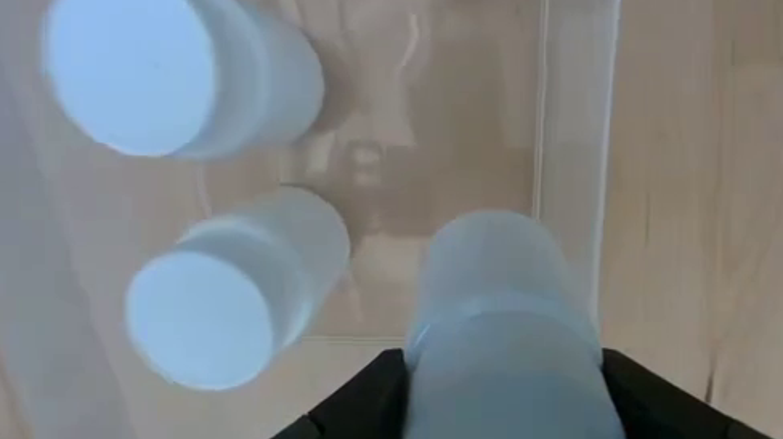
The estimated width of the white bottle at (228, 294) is 0.04 m.
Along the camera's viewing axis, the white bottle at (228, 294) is 0.11 m out.
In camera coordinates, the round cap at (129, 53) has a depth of 0.09 m.
